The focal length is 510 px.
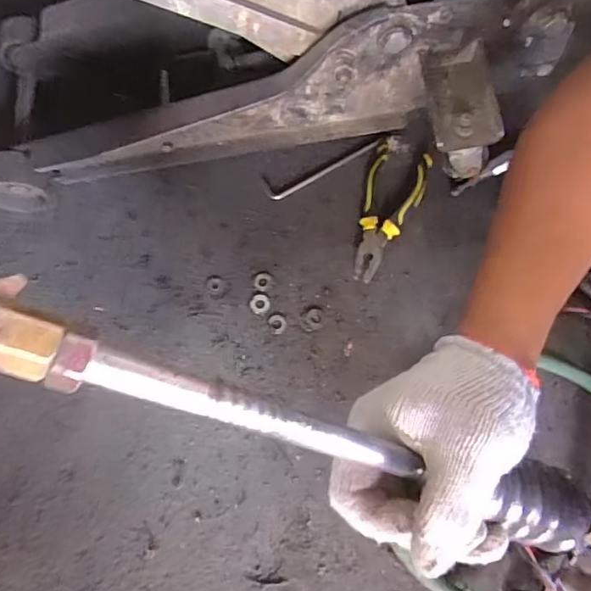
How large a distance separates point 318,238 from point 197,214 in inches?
6.60

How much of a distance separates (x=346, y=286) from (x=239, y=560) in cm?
32.5

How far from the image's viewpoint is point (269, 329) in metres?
0.619

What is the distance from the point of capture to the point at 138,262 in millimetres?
666

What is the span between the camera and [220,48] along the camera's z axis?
0.650 metres

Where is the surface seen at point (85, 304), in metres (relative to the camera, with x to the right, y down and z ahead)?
(-0.265, 0.012, 0.645)

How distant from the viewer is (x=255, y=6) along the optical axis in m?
0.521

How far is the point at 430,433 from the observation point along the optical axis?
0.248 metres

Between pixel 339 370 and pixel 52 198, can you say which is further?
pixel 52 198

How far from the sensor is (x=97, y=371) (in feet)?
0.643

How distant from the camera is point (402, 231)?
635 mm

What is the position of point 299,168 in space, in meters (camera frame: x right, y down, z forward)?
(0.006, -0.174, 0.684)

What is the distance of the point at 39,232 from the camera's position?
2.268 ft

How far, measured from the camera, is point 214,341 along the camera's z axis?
2.023 feet

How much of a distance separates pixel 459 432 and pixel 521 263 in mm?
140

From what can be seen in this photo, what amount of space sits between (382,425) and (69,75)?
741 mm

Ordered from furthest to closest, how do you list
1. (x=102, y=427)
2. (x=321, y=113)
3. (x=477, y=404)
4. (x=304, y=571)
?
1. (x=321, y=113)
2. (x=102, y=427)
3. (x=304, y=571)
4. (x=477, y=404)

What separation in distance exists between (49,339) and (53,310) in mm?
501

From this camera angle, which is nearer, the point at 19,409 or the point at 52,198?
the point at 19,409

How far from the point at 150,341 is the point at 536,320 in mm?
457

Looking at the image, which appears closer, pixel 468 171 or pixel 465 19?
pixel 465 19

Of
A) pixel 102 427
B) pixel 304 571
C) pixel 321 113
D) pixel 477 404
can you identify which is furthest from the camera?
pixel 321 113

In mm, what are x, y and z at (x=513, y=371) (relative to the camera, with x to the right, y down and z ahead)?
(114, 40, 263)
